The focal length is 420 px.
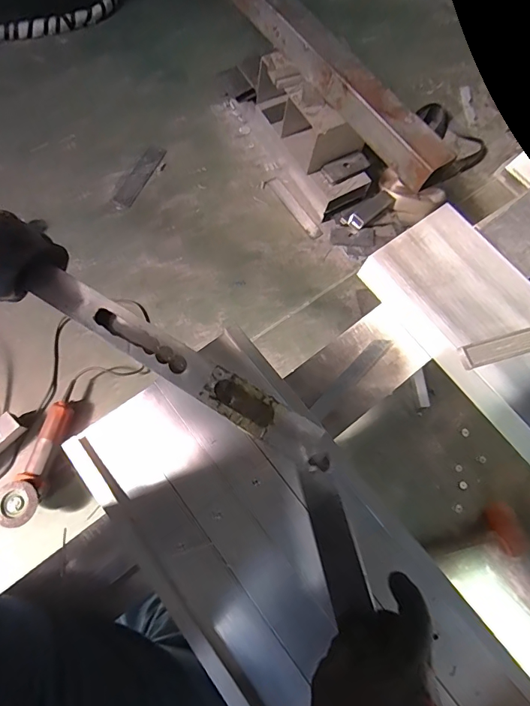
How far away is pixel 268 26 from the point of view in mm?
1070

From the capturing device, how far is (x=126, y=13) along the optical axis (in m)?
1.477

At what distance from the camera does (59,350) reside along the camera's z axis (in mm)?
1056

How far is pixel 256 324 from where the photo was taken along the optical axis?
114.2cm

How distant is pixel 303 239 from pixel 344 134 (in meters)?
0.289

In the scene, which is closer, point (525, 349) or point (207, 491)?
point (207, 491)

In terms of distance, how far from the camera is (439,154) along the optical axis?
93.5cm

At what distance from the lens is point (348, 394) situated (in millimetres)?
557

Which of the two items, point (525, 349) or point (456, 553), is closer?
point (525, 349)

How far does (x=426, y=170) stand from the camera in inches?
36.63

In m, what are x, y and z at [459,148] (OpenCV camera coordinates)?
(0.618, -0.670, 1.441)

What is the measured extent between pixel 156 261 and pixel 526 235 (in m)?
0.859

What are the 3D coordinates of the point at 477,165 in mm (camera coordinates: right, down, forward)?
(671, -612, 1439)

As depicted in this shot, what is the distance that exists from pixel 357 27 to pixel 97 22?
0.965 m

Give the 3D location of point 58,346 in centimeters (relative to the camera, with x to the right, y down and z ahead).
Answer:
(-54.7, -1.9, 105.6)

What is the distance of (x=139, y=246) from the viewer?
1.177 metres

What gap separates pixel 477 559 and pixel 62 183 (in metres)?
1.478

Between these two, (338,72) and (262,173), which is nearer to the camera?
(338,72)

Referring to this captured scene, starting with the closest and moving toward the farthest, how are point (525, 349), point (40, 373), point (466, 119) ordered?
point (525, 349) → point (40, 373) → point (466, 119)

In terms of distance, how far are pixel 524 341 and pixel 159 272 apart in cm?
88.6

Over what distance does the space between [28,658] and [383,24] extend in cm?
211.6

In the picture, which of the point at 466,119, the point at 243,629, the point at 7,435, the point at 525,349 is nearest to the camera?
the point at 243,629

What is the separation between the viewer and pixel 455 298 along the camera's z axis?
0.575 m
